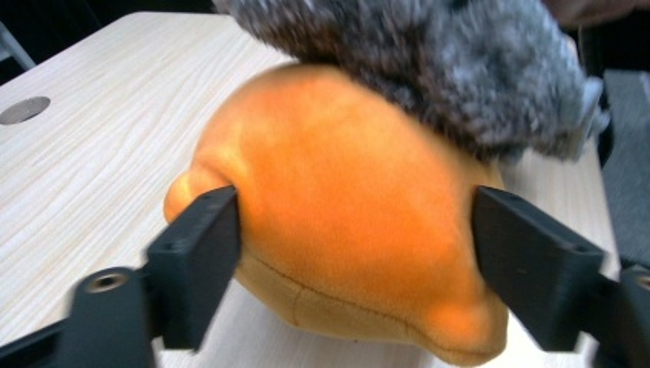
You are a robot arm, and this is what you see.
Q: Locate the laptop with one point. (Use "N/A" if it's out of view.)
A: N/A
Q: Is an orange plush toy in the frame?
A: Yes
